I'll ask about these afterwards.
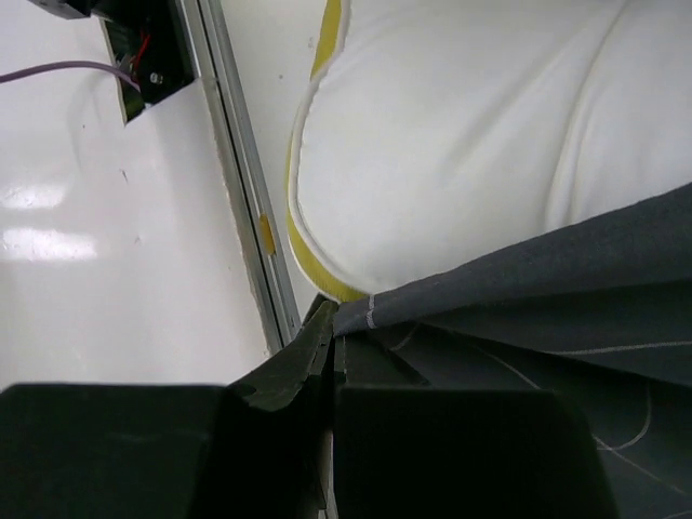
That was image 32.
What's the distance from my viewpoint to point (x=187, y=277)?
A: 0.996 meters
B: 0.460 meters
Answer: B
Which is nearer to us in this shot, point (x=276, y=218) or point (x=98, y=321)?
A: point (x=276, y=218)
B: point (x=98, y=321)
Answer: A
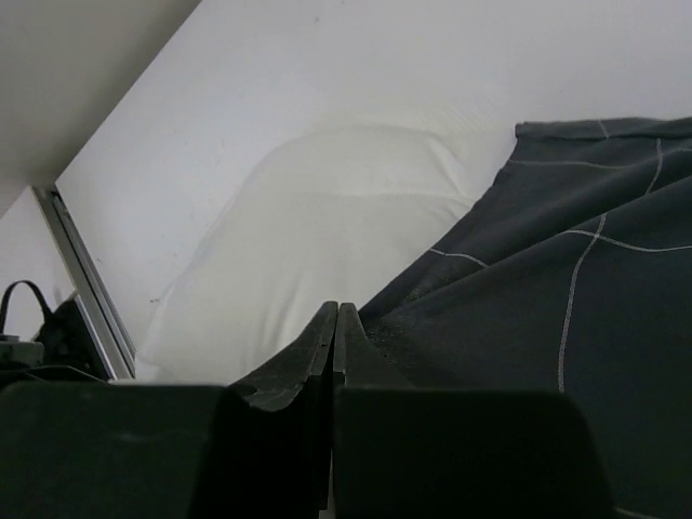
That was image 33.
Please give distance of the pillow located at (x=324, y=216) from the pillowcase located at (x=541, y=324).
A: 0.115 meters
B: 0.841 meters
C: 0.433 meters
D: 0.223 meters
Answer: D
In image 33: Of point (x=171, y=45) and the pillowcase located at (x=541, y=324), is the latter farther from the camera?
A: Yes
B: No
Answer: B
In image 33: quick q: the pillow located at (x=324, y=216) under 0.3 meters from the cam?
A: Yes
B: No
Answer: B
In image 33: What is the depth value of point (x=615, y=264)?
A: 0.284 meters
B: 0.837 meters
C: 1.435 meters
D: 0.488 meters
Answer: A
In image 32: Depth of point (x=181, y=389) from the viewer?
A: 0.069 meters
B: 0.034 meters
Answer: B
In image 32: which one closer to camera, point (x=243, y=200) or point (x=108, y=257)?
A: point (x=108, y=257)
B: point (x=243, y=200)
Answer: B
